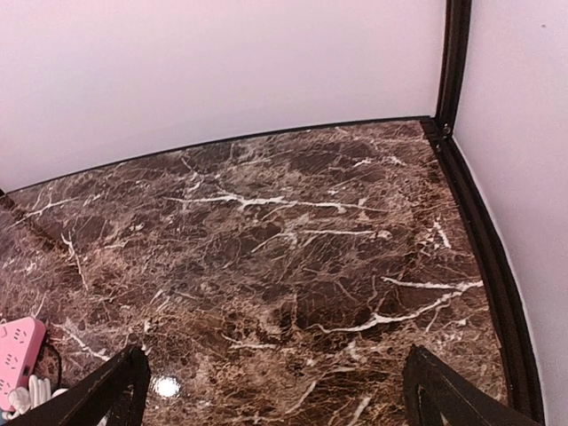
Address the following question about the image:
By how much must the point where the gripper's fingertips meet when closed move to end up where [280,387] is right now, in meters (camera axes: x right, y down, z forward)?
(0.005, 0.116, 0.168)

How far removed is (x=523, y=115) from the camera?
0.257m

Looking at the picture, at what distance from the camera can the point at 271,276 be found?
1.115 feet

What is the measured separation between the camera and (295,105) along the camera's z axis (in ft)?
1.621

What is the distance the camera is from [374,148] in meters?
0.433

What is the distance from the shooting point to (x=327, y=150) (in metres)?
0.452

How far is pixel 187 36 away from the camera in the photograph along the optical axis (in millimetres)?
399

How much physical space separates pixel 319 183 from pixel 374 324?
0.673 feet

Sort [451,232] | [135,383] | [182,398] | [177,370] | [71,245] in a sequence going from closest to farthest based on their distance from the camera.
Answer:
[135,383]
[182,398]
[177,370]
[451,232]
[71,245]

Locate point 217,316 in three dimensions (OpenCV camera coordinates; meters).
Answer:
(-0.064, 0.114, 0.322)

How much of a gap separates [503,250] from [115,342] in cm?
50.4

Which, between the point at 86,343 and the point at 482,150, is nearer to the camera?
the point at 86,343

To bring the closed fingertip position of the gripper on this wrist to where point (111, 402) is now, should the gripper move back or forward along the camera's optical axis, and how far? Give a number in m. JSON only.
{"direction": "back", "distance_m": 0.026}

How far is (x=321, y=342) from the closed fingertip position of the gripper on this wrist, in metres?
0.208

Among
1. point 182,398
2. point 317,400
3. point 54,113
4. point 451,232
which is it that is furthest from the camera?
point 54,113

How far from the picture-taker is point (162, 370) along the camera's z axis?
0.290 metres

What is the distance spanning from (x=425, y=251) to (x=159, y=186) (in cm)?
41.0

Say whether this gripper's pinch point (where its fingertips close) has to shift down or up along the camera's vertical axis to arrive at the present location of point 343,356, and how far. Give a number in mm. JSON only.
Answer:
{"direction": "down", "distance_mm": 86}

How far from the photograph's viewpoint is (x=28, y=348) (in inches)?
11.72

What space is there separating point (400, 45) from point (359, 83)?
9.5cm

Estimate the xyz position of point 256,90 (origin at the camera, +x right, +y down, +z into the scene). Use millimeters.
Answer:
(-31, -204, 474)

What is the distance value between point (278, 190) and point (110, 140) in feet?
1.282

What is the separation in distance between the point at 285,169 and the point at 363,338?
26.2 cm

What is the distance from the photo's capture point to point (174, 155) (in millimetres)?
529

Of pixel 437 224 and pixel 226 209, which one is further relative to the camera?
pixel 226 209

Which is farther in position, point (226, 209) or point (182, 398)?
point (226, 209)

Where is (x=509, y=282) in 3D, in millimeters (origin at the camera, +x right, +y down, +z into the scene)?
(274, 80, 277)
